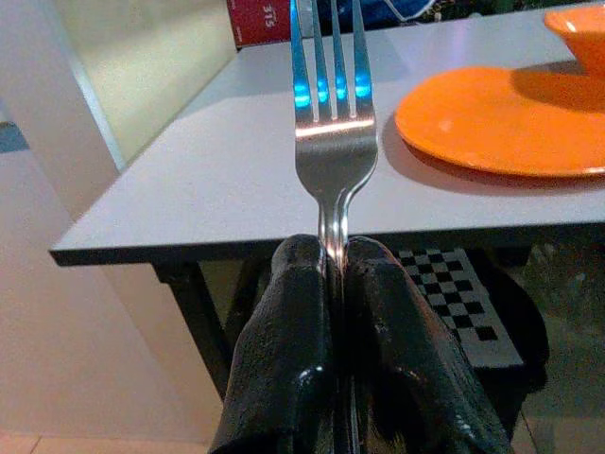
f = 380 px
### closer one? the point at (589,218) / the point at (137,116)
In the comparison between the point at (589,218) and the point at (137,116), the closer to the camera is the point at (589,218).

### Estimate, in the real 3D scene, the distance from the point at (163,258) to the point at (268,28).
The Euclidean distance from the point at (163,258) to the point at (268,28) measures 727 millimeters.

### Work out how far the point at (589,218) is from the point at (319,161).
Taking depth into account, the point at (589,218) and the point at (319,161) are 192 millimeters apart.

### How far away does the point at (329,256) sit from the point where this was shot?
The depth at the point at (329,256) is 97 millimeters.

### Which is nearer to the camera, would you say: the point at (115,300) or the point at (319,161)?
Measured from the camera, the closer of the point at (115,300) and the point at (319,161) is the point at (319,161).

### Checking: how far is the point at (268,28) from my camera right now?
From where the picture was taken, the point at (268,28) is about 835 millimeters away.

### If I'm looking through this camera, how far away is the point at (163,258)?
The point at (163,258) is at a depth of 265 millimeters.

